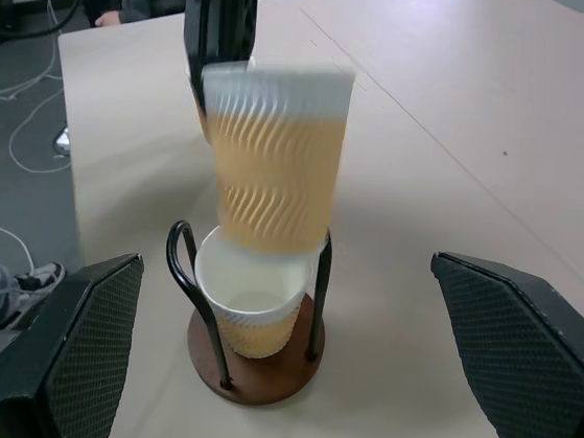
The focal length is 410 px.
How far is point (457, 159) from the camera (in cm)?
44.2
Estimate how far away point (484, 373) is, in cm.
8.1
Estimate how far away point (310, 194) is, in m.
0.182
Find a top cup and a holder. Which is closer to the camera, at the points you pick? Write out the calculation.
Top cup: pixel (276, 119), depth ≈ 16.0 cm
Holder: pixel (264, 381), depth ≈ 28.8 cm
Depths: 16.0 < 28.8
Answer: top cup
